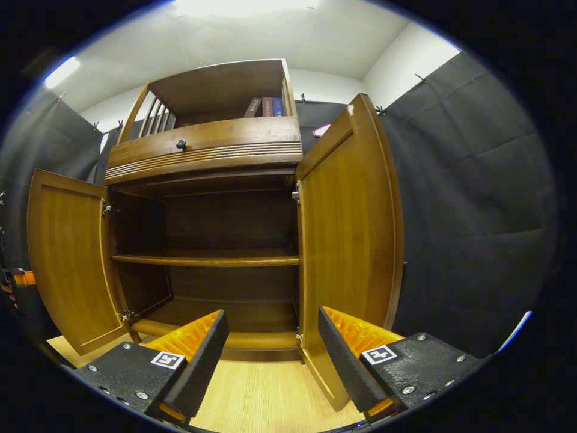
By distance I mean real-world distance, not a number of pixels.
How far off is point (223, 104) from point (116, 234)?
32.94 inches

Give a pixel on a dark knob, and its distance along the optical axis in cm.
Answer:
(181, 144), 38.9 cm

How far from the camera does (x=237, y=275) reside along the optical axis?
800 millimetres

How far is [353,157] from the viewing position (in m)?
0.196

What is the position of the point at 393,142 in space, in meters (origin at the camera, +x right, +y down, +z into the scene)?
(0.767, -0.593, 1.134)

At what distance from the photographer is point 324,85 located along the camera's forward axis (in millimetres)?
1867

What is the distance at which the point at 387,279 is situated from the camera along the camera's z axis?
0.456 feet

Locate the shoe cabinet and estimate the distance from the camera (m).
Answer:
[208,148], 0.419 m

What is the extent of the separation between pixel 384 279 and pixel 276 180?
46.8 cm

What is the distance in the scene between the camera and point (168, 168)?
1.309ft

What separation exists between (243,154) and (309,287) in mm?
373

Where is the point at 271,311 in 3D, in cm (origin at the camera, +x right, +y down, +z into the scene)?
(-6.3, 45.0, 70.8)

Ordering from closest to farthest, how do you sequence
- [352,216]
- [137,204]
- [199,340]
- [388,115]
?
[199,340] < [352,216] < [137,204] < [388,115]

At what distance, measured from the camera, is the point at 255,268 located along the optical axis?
31.91 inches

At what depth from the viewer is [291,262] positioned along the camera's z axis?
0.440 meters

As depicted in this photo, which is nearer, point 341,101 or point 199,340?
point 199,340

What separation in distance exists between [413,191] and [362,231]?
107.6 centimetres

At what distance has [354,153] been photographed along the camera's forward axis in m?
0.190

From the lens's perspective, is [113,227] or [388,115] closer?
[113,227]
